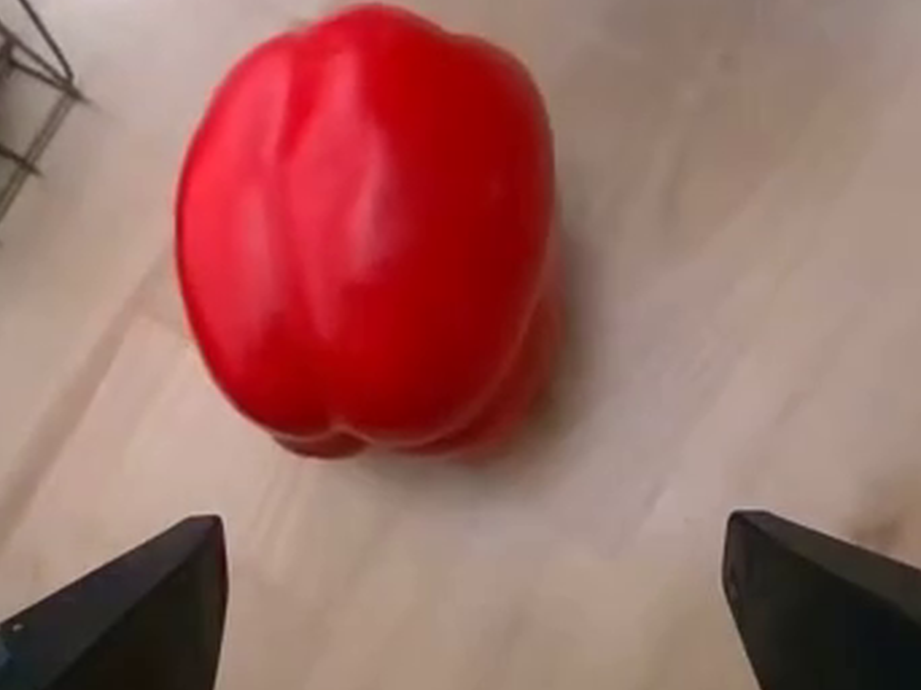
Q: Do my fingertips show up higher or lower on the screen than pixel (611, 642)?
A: higher
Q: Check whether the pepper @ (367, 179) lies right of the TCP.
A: nope
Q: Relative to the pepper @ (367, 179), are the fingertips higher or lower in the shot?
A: lower
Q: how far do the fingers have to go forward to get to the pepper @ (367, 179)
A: 2.2 inches
